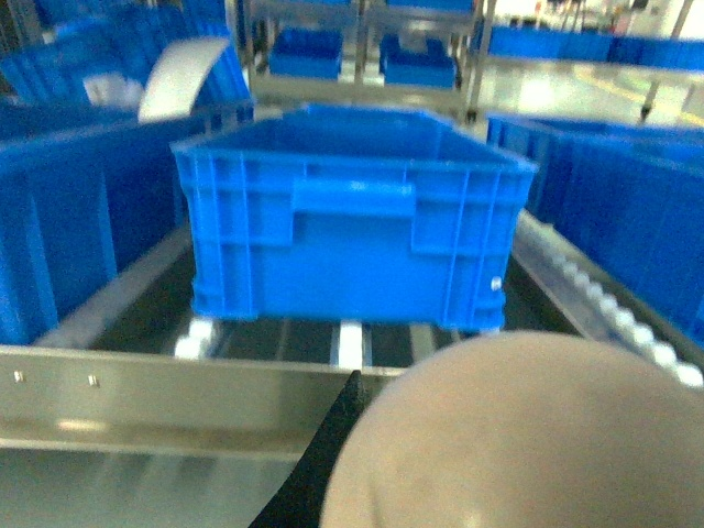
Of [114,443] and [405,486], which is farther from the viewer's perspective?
[114,443]

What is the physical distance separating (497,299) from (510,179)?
11.4 cm

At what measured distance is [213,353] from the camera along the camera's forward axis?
41.1cm

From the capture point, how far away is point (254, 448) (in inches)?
14.46

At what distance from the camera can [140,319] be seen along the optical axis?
423mm

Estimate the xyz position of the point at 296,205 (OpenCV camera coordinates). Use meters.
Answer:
(-0.054, -0.056, 0.360)

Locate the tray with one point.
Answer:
(374, 264)

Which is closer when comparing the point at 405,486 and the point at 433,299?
the point at 405,486

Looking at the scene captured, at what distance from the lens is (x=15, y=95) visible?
2.730 feet

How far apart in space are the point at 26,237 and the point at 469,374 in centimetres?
38.5

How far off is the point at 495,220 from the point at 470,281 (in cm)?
6.2

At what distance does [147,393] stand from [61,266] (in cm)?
13.8

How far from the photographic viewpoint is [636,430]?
2.65 inches

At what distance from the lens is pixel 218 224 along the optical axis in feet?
1.26

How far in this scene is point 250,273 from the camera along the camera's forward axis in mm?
401

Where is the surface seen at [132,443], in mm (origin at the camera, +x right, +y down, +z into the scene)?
(-189, 140, 359)

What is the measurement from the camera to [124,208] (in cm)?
46.5

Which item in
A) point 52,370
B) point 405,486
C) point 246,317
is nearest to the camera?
point 405,486
